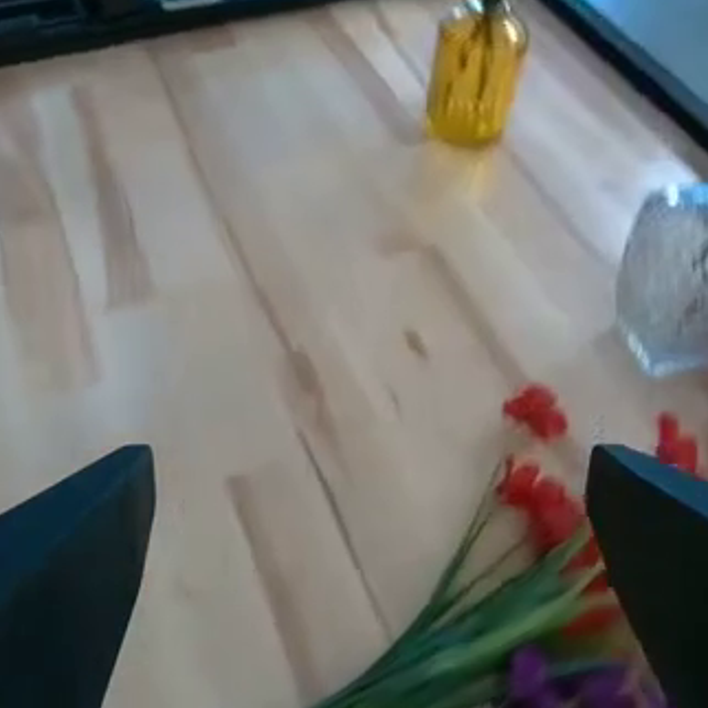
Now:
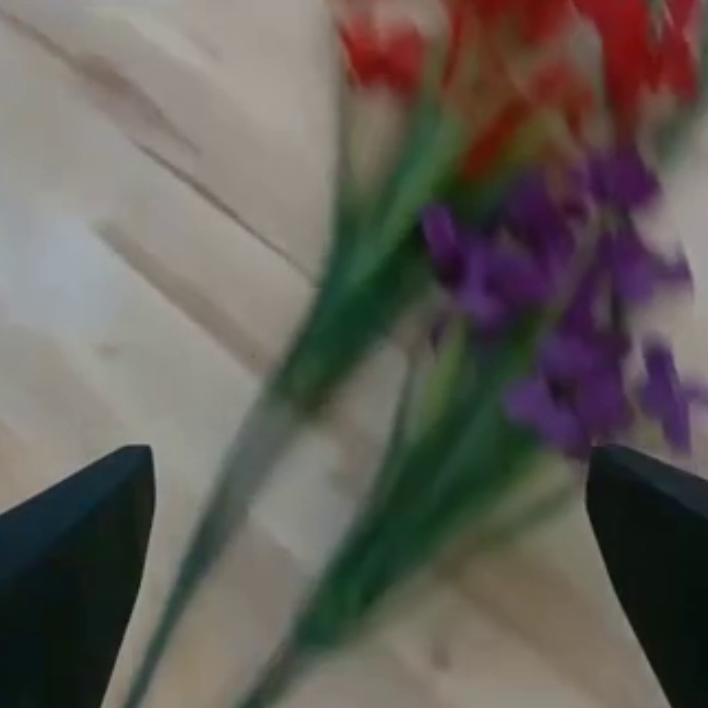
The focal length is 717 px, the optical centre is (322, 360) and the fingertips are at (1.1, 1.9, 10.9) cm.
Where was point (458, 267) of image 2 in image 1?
out of view
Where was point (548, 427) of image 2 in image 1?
out of view
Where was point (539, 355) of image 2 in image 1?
out of view
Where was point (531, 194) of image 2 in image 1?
[608, 684]
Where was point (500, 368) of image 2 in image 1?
out of view
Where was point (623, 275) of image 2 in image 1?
out of view
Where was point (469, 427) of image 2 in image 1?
out of view
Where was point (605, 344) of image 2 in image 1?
out of view
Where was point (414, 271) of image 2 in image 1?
[481, 687]
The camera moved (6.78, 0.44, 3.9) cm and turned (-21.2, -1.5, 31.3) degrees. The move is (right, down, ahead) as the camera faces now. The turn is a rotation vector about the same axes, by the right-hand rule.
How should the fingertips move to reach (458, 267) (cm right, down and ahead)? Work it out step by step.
Same point in image 1: out of view, so can't triangulate
Estimated depth ≈ 24.8 cm
Right of the camera = (x − centre x) × depth ÷ focal length = (458 − 322) × 24.8 ÷ 717 = 4.7 cm
Down from the camera = (y − centre y) × depth ÷ focal length = (267 − 360) × 24.8 ÷ 717 = -3.2 cm
Offset = (right, down, depth) − fingertips = (4.7, -3.2, 24.8) − (1.1, 1.9, 10.9) = (3.6, -5.1, 13.9) cm
Between the fingers? no
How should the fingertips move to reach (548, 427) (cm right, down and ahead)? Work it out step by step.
Same point in image 1: out of view, so can't triangulate
Estimated depth ≈ 24.6 cm
Right of the camera = (x − centre x) × depth ÷ focal length = (548 − 322) × 24.6 ÷ 717 = 7.8 cm
Down from the camera = (y − centre y) × depth ÷ focal length = (427 − 360) × 24.6 ÷ 717 = 2.3 cm
Offset = (right, down, depth) − fingertips = (7.8, 2.3, 24.6) − (1.1, 1.9, 10.9) = (6.7, 0.4, 13.7) cm
Between the fingers? no
